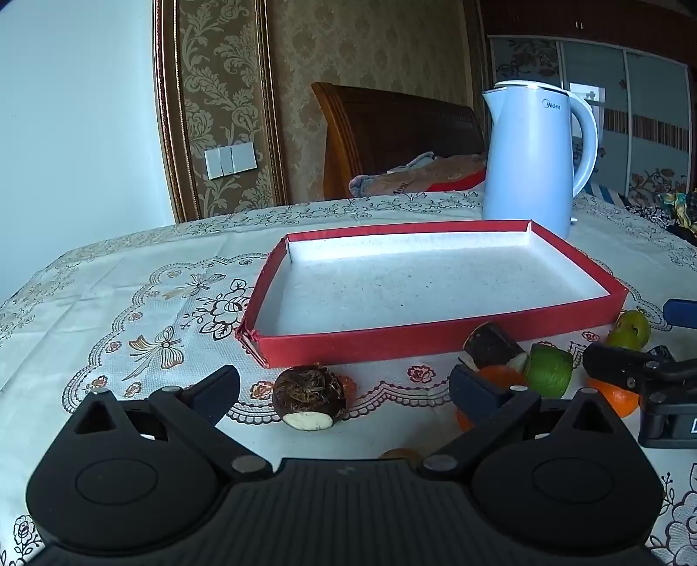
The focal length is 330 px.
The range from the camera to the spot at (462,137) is 205.2 cm.
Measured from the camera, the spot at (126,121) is 65.1 cm away.
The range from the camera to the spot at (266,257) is 41.2 cm.
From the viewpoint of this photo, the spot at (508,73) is 266.3 cm away.
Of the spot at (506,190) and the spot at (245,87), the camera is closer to the spot at (506,190).
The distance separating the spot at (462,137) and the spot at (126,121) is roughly 210.1 cm.
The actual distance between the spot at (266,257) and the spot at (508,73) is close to 374.7 cm.
